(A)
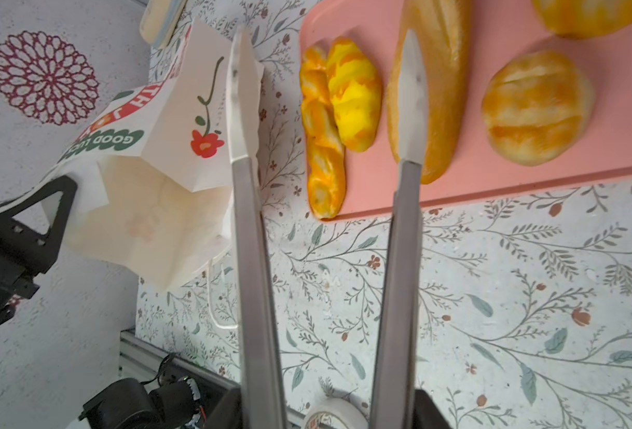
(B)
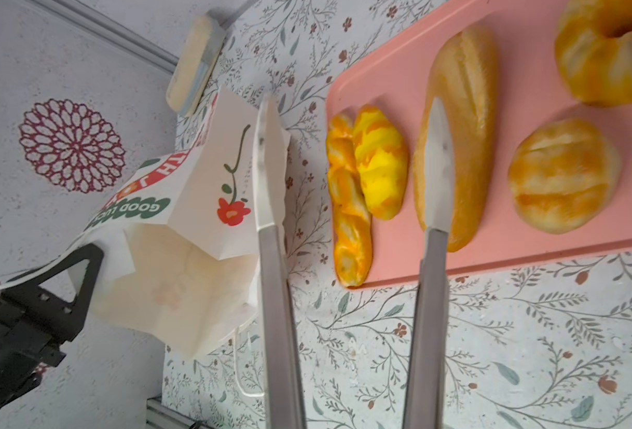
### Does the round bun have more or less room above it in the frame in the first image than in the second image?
less

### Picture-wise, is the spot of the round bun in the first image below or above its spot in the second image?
above

